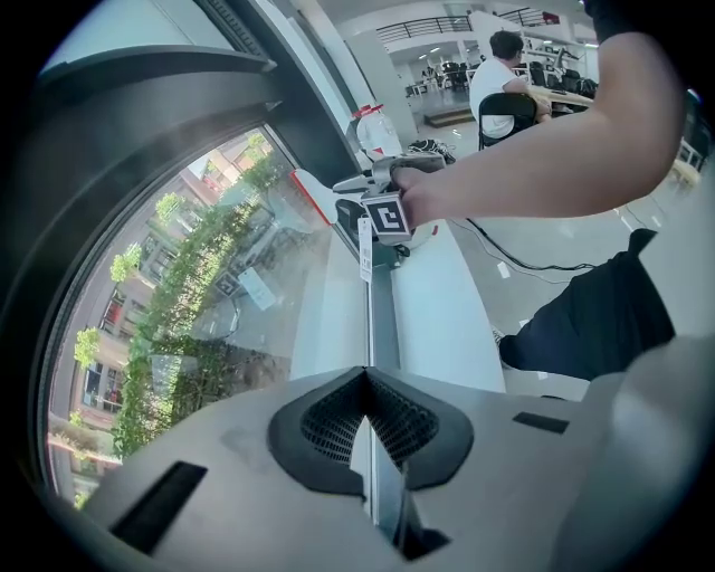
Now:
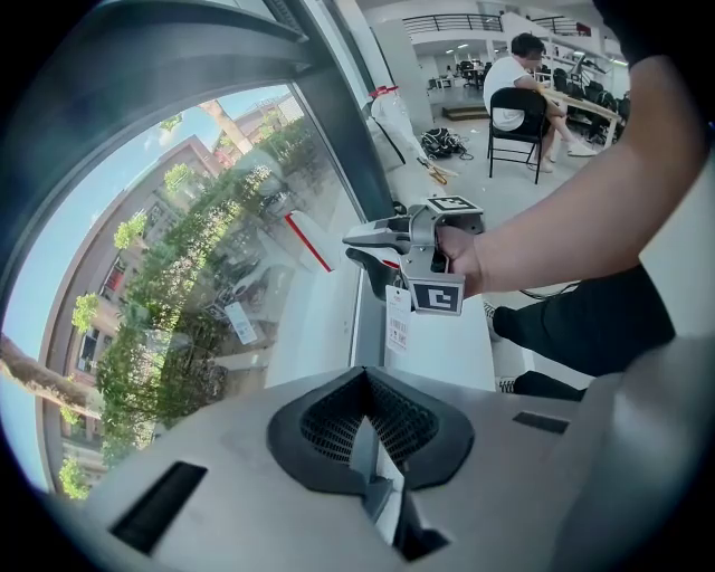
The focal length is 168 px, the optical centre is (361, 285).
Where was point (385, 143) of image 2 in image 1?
hidden
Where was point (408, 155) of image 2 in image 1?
hidden
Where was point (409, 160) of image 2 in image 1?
hidden
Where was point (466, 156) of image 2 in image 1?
[456, 167]
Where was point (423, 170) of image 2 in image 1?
hidden
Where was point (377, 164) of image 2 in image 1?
hidden
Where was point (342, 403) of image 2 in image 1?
on the gripper
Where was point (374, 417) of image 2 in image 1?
on the gripper
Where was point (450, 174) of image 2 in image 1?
hidden
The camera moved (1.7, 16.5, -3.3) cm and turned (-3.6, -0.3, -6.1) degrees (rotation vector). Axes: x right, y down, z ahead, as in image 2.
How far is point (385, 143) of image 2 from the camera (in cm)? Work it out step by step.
Same point in image 1: hidden, so can't triangulate
Depth by eye: about 51.1 cm
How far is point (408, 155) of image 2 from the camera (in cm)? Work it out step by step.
Same point in image 1: hidden, so can't triangulate
Depth by eye: about 54.8 cm
